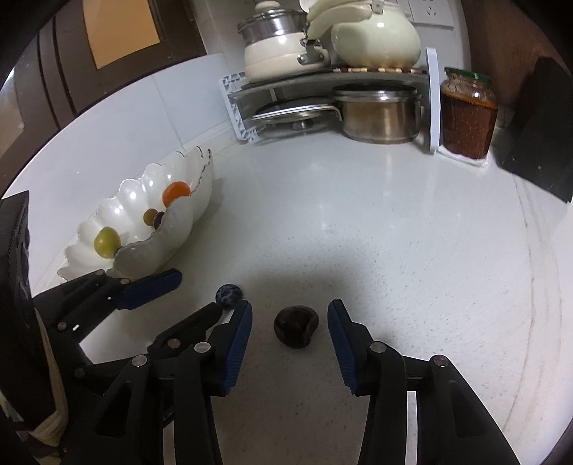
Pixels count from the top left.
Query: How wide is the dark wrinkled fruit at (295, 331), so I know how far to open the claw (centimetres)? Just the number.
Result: 2.6
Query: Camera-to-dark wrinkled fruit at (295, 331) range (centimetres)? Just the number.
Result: 12.6
